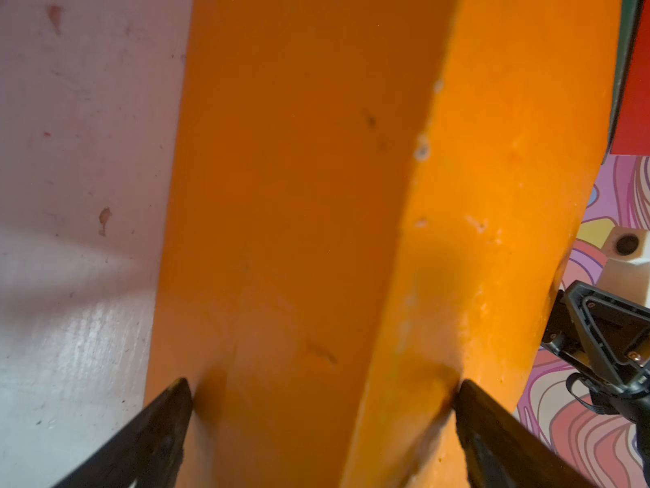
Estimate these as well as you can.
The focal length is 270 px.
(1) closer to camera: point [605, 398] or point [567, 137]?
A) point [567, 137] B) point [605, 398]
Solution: A
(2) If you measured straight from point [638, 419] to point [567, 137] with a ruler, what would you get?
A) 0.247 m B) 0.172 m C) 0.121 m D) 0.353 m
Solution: D
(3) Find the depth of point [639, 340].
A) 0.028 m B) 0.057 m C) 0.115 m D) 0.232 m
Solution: D
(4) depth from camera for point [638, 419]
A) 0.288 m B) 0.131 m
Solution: A
